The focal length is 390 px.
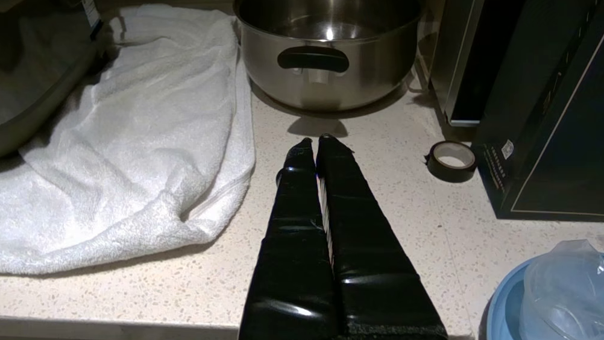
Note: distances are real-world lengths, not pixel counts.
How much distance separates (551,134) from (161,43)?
572 mm

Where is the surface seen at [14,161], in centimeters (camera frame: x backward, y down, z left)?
(-44.7, -1.0, 34.5)

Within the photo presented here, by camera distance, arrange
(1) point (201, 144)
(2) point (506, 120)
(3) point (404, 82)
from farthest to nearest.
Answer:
1. (3) point (404, 82)
2. (1) point (201, 144)
3. (2) point (506, 120)

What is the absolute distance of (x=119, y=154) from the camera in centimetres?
45.8

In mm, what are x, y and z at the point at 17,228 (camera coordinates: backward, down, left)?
(-382, 60, 290)

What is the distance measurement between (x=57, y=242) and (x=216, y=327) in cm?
18.4

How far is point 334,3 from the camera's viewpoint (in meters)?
0.623

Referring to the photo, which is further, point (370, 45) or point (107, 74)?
point (107, 74)

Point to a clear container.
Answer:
(583, 310)

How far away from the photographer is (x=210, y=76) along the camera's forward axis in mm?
583

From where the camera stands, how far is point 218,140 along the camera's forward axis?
18.63 inches

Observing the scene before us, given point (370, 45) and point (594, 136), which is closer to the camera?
point (594, 136)

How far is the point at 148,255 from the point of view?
368 mm

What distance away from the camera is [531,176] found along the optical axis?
14.52 inches

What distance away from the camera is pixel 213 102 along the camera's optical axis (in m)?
0.538

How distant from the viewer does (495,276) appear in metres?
0.361

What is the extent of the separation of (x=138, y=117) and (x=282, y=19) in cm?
27.0

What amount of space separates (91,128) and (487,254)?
1.585 feet
